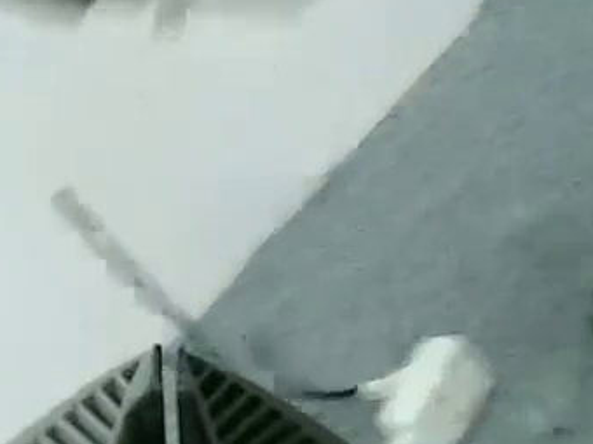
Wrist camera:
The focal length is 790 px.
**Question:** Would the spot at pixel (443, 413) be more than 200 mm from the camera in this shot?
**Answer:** yes

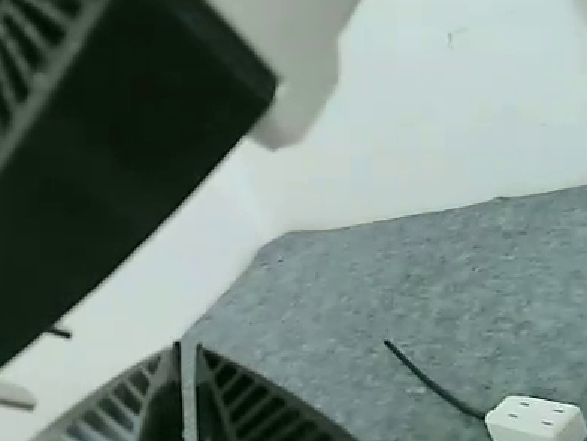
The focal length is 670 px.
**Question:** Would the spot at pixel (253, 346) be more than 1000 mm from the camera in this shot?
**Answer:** no

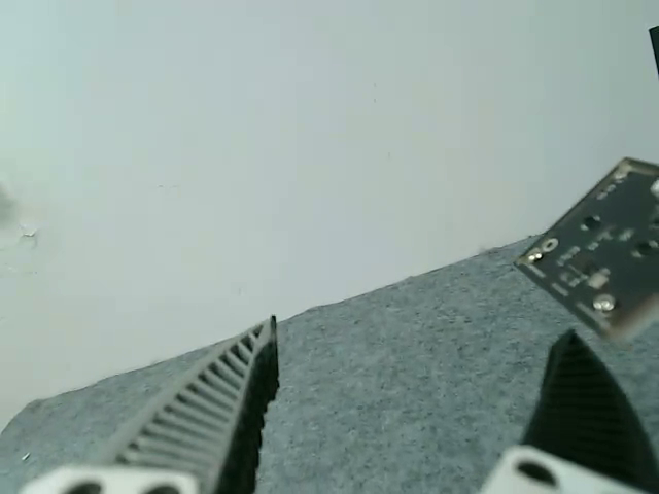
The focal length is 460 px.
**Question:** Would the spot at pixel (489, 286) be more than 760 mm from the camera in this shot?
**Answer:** no

